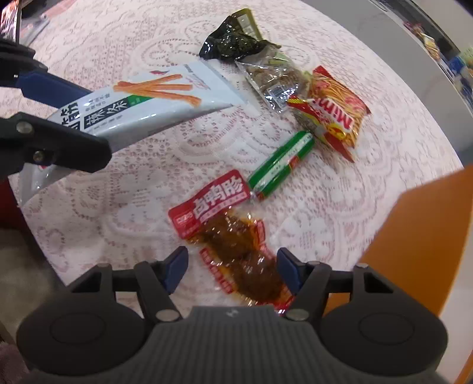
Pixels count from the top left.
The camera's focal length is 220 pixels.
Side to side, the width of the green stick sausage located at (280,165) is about 2 centimeters.
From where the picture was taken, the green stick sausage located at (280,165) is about 18 centimeters away.
